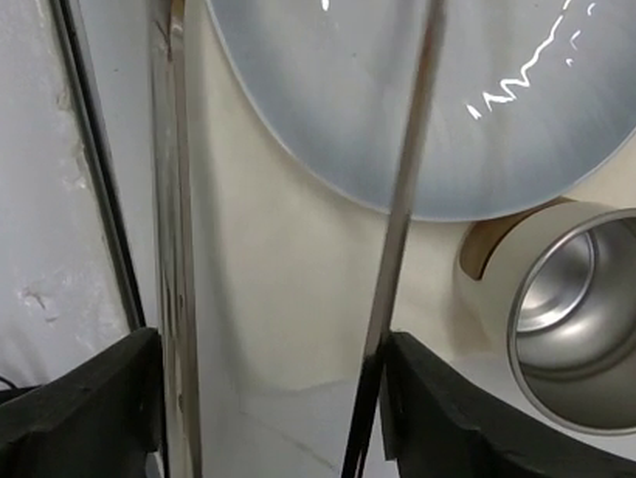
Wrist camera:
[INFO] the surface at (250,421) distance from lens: 301 mm
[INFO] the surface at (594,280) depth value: 248 mm
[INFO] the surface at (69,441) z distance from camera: 89 mm
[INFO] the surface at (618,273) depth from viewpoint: 239 mm
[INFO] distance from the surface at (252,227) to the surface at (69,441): 181 mm
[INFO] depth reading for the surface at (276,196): 263 mm
